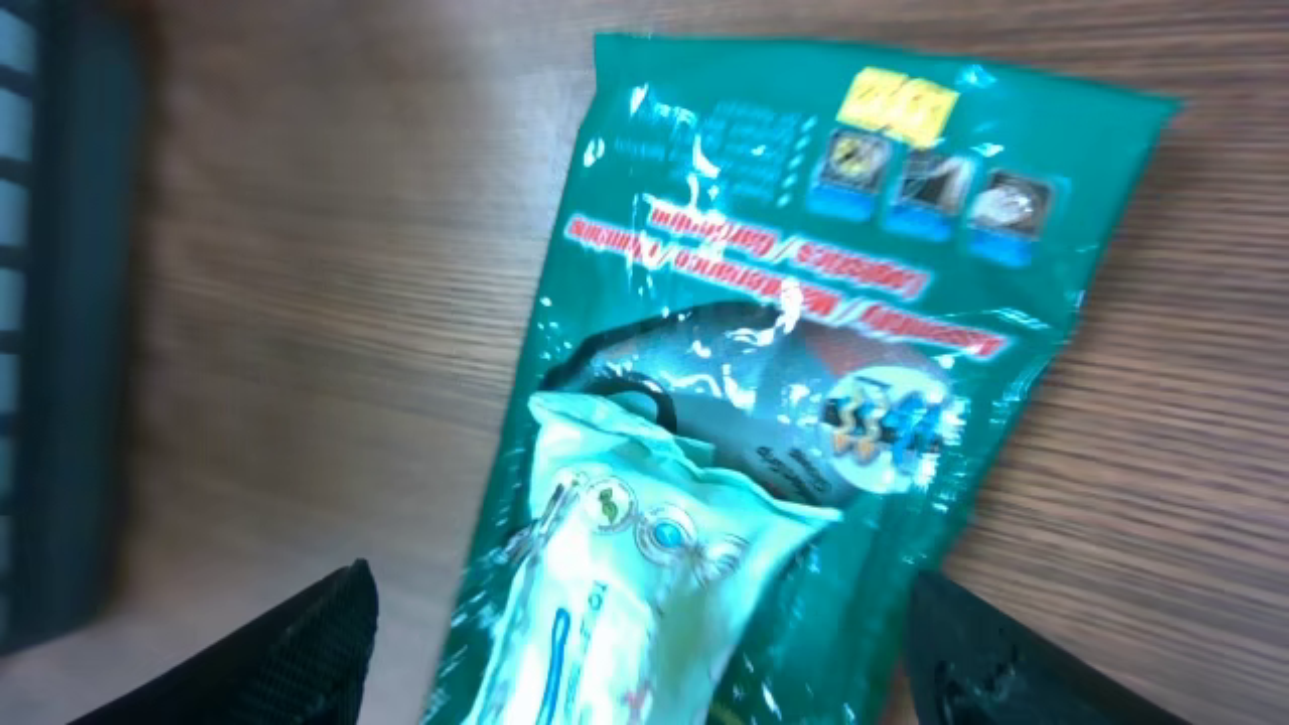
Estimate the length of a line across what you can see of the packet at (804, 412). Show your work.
Actual size ≈ 12.9 cm
Edge pixels: (526, 341), (990, 460)
Apparent size = √((990 - 526)² + (460 - 341)²) = 479 px
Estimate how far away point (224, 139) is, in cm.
28.7
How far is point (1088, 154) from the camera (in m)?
0.13
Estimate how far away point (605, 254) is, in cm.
18.3
